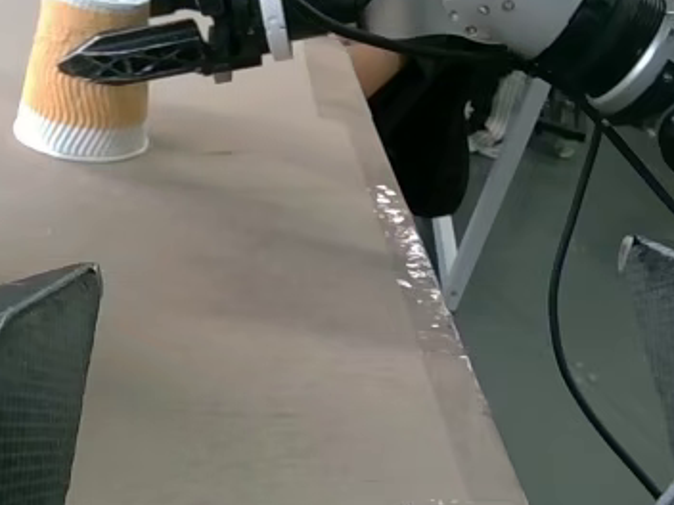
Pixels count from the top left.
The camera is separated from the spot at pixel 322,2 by 14.5 inches.
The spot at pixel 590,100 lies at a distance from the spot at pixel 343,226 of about 5.4 inches.
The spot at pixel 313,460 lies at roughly 10.0 inches from the camera.
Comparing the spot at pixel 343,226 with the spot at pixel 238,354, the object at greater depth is the spot at pixel 343,226.
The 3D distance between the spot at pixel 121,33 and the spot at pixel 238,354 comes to 6.7 inches.
